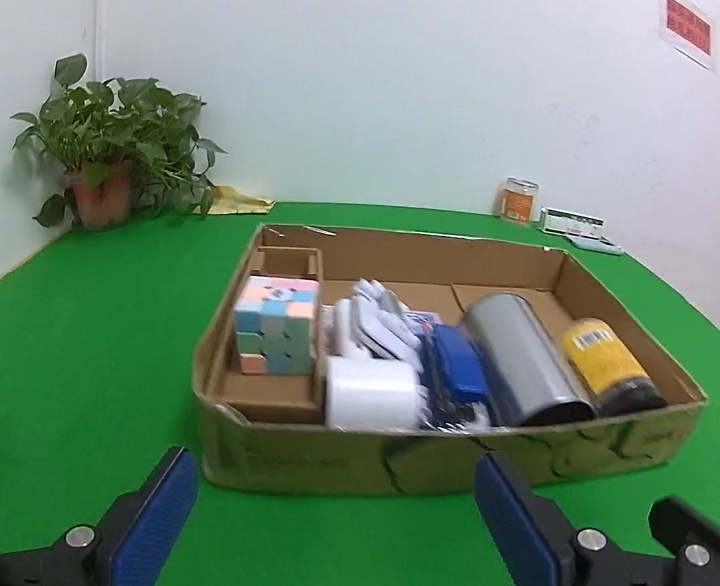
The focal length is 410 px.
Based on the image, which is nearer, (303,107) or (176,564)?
(176,564)

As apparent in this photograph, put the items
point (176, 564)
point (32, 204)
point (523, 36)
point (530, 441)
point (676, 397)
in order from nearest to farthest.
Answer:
point (176, 564) < point (530, 441) < point (676, 397) < point (32, 204) < point (523, 36)

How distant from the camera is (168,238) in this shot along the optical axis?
0.73 meters

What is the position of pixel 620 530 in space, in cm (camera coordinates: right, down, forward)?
(22.1, 18.6, 24.7)

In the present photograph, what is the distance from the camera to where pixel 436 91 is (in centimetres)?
88.8

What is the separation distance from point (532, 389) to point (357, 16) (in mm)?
889

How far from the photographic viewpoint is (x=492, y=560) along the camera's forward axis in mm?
232

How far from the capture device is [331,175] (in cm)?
97.0

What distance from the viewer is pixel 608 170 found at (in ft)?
3.23

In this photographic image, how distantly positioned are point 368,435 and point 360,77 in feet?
2.81

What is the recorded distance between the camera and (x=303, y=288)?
0.34m

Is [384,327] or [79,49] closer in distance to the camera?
[384,327]

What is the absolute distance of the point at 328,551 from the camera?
0.772 feet

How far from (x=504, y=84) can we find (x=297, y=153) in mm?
541

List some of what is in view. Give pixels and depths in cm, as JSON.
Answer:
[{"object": "roll", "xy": [371, 401], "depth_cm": 24.9}, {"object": "pastel cube", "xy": [277, 326], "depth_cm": 30.1}, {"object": "box", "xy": [398, 465], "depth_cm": 26.0}]

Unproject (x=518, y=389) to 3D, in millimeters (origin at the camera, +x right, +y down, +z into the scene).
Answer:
(118, 69, 283)

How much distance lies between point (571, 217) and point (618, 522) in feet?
2.76

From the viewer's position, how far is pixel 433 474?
0.27 m
